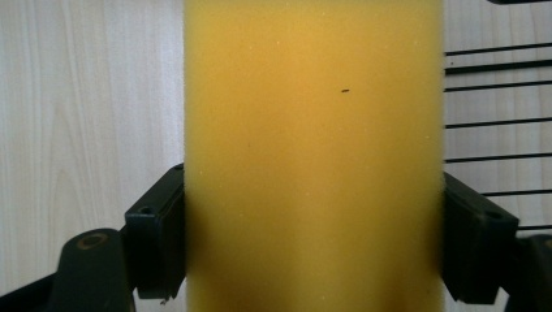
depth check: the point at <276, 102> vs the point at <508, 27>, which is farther the point at <508, 27>
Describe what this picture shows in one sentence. A yellow sponge-like block sits between two black gripper fingers above a light wood-grain surface, with a black wire rack on the right.
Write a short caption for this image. Yellow sponge between black gripper fingers
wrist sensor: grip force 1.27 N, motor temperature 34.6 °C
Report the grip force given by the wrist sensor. The grip force is 1.27 N.
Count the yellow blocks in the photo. There is one yellow block.
